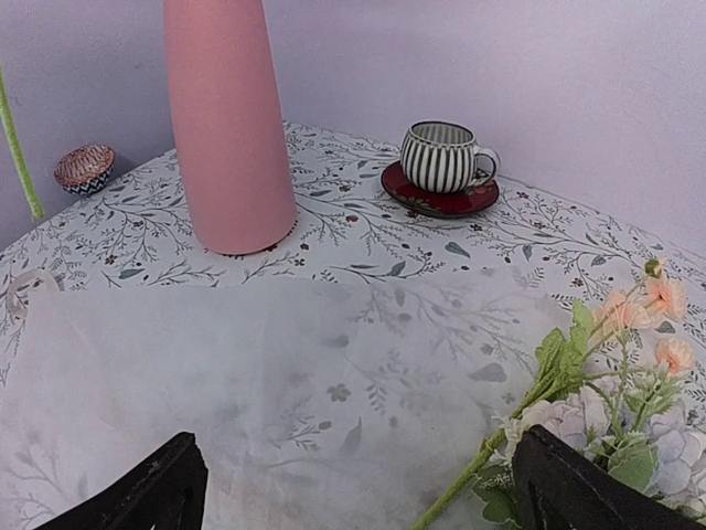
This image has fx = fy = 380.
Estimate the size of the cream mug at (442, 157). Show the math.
Real span: about 12.3 cm
Edges: (400, 157), (498, 157)
Apparent span = 498 - 400 = 98 px
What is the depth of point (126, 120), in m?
0.600
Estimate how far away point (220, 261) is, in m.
0.393
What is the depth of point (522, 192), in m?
0.503
